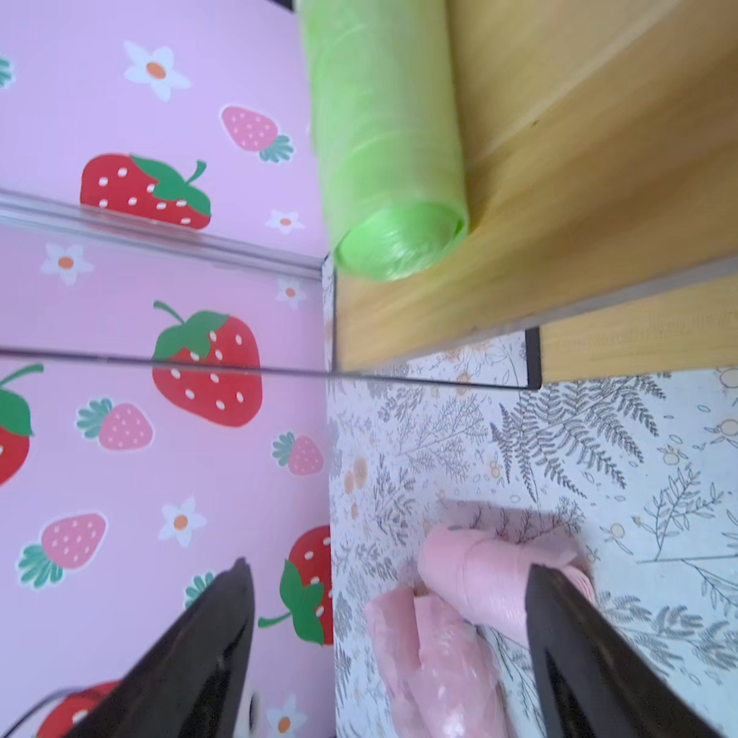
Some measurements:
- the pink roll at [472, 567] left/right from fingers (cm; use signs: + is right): 6.3
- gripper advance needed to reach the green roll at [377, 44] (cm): 9.1
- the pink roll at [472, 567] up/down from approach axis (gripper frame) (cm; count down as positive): 17.3
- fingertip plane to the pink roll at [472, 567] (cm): 14.6
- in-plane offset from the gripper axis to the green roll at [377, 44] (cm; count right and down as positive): (-0.3, -11.2)
